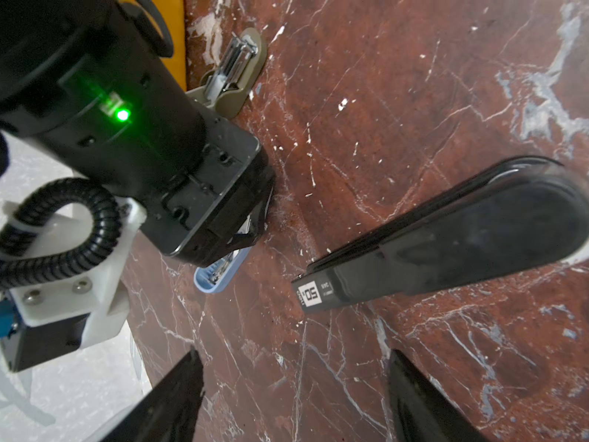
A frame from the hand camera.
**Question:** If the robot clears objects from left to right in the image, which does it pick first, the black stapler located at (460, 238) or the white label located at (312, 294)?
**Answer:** The white label

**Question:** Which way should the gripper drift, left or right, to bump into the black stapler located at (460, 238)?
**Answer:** Right

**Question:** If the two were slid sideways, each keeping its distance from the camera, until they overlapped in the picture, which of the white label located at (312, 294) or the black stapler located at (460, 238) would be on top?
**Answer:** The black stapler

